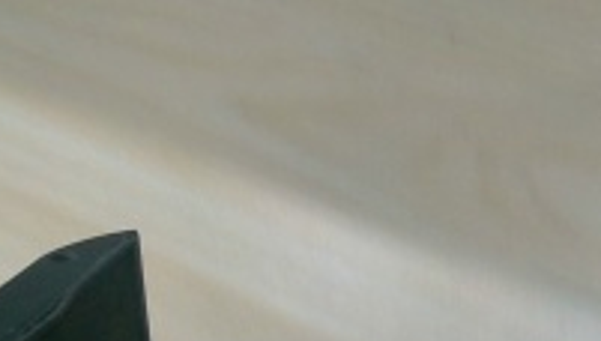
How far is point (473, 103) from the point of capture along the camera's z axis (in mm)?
294

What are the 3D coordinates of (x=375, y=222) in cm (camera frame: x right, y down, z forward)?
(3.1, 2.2, 26.4)

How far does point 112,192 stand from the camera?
291 millimetres

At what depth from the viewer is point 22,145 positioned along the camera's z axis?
31.4 centimetres

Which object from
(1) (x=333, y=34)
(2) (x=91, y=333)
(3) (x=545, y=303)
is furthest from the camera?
(1) (x=333, y=34)

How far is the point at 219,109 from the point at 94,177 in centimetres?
6.3

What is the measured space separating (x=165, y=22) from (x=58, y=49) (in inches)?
2.13

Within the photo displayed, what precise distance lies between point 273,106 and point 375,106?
47 millimetres

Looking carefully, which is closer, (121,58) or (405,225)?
(405,225)

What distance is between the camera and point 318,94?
0.309 meters

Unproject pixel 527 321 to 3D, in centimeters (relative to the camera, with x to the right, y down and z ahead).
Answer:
(8.4, 5.6, 22.9)

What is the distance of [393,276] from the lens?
24.8 cm

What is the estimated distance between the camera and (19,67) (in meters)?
0.345

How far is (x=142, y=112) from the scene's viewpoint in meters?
0.316

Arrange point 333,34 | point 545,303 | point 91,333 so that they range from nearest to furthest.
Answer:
point 91,333 → point 545,303 → point 333,34

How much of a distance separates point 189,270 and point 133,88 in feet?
0.351

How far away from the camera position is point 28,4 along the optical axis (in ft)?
1.226

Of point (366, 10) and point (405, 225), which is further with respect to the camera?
point (366, 10)

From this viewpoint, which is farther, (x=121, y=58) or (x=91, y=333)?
(x=121, y=58)

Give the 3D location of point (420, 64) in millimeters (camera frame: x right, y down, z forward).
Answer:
(58, -51, 312)

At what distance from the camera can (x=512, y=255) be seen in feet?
0.807

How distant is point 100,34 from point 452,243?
213 millimetres

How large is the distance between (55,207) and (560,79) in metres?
0.232
